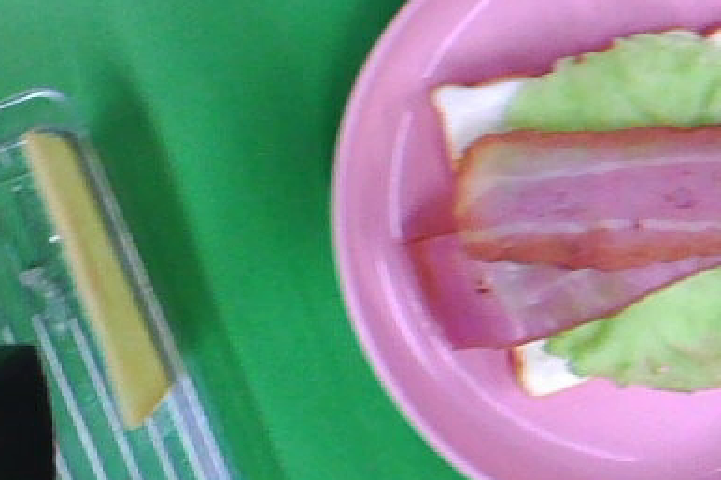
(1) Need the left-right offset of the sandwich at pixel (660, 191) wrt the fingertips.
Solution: Right 8.1 cm.
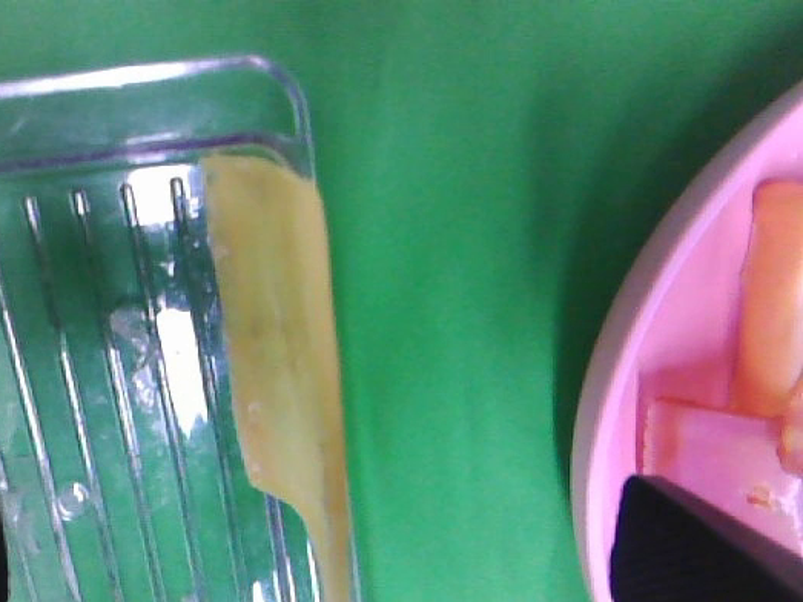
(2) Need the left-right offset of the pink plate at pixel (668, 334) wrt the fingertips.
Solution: Right 8.8 cm.
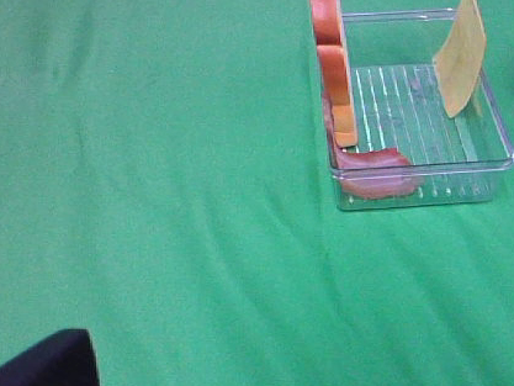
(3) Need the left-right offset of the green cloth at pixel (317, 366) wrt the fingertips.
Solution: Left 1.2 cm.
